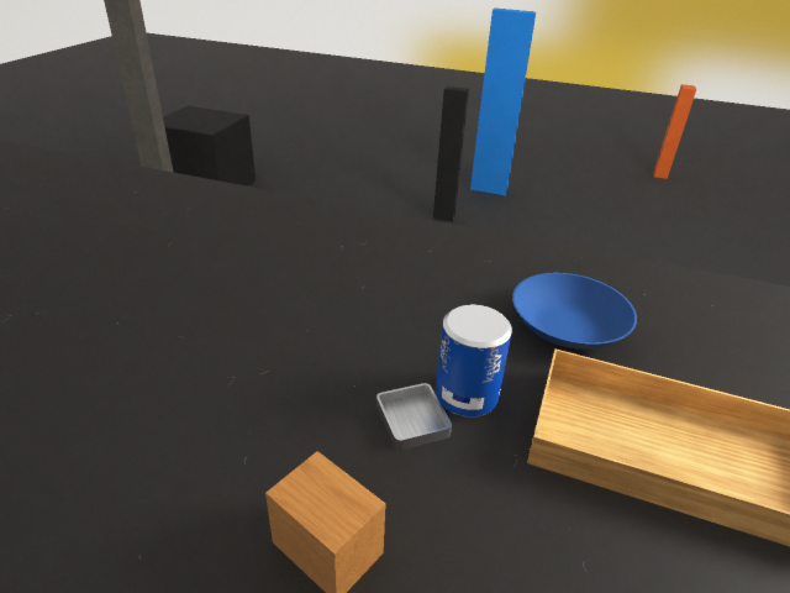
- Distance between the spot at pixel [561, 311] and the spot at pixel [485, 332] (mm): 261 mm
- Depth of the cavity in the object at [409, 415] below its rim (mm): 13 mm
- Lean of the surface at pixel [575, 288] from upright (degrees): 41°
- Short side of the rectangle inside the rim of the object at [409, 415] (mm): 60 mm
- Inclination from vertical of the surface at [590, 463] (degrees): 0°
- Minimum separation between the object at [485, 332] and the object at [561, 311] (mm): 90 mm
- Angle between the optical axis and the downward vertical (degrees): 55°
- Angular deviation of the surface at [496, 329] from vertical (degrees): 90°
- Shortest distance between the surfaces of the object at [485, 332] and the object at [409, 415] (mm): 5 mm
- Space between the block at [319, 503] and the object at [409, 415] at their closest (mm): 97 mm
